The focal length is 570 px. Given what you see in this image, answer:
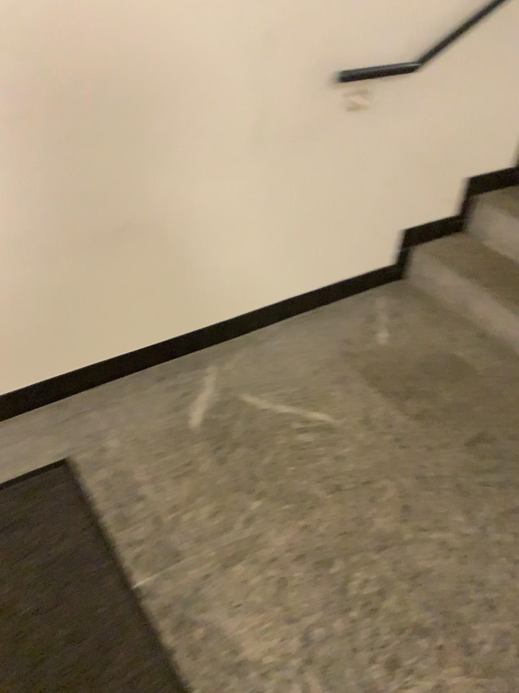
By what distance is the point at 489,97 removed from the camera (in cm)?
212

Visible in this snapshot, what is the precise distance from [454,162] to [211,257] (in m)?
1.08

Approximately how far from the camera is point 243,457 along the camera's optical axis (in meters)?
1.68

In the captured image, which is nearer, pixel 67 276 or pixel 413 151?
pixel 67 276

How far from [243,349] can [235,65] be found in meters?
0.94

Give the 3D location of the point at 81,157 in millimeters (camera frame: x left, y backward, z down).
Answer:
(446, -1432, -457)

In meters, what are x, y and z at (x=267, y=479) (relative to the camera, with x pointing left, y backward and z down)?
(-0.03, -1.62, 0.40)

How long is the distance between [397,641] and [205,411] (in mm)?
848

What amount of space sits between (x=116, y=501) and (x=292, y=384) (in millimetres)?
696

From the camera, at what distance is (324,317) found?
2.24 m

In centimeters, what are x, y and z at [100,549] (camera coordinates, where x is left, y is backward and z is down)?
(39, -142, 52)

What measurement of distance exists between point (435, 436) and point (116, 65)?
137 centimetres

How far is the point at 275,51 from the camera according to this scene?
1.55 m

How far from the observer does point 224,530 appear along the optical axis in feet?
4.88

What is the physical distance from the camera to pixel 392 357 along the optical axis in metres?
2.07

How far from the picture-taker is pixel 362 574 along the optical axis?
141 cm

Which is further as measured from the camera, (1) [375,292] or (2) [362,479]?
(1) [375,292]

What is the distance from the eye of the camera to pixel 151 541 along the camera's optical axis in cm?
145

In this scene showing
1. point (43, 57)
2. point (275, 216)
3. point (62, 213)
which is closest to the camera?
point (43, 57)

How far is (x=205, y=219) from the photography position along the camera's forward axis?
5.73ft

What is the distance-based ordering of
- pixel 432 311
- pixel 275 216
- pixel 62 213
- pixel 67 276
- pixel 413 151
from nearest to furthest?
pixel 62 213, pixel 67 276, pixel 275 216, pixel 413 151, pixel 432 311

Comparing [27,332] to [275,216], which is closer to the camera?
[27,332]

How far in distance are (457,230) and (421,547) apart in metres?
1.47
